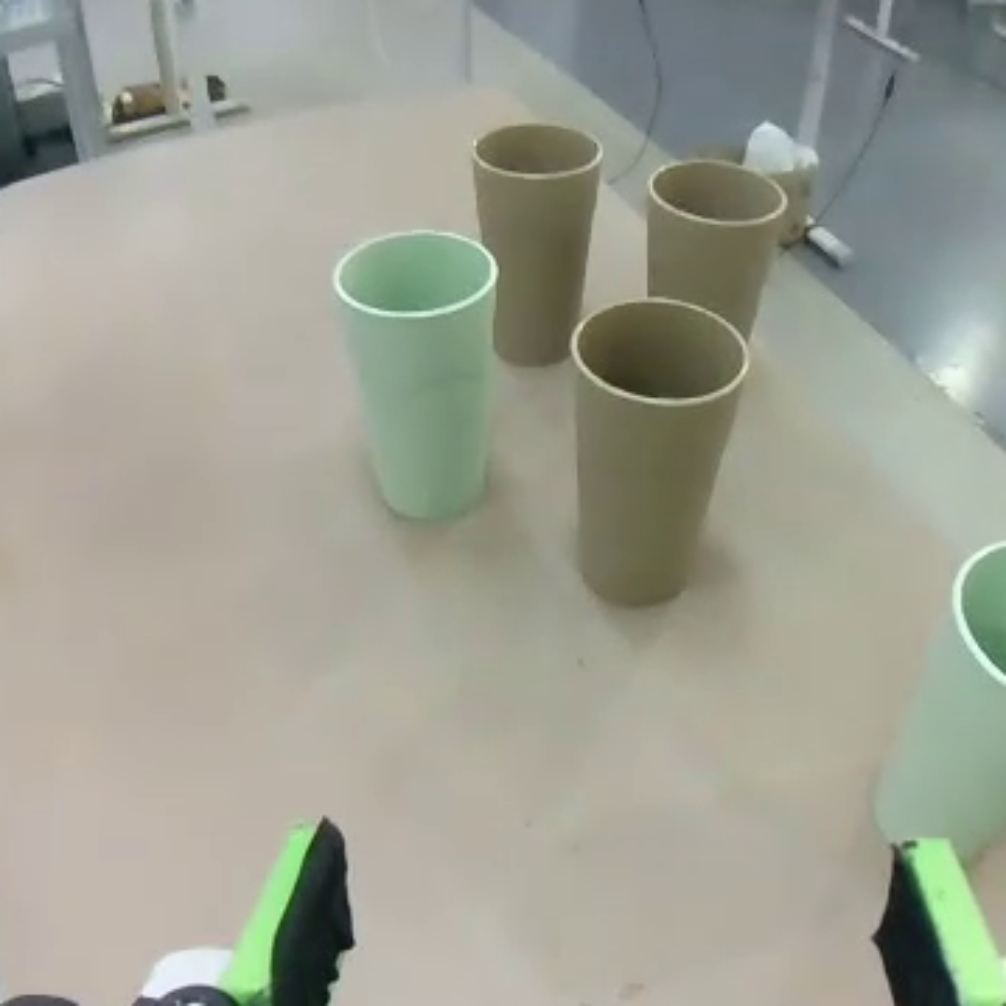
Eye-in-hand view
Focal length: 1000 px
the grey-brown cup at x=662, y=362 width estimate: 0.072 metres
depth reading for the grey-brown cup at x=662, y=362: 0.531 metres
object length the mint cup at x=430, y=354: 0.171 metres
the grey-brown cup at x=662, y=362 span: 0.168 metres
the mint cup at x=430, y=354 grip opening: 0.076 metres
the mint cup at x=430, y=354 depth (from camera): 0.517 metres
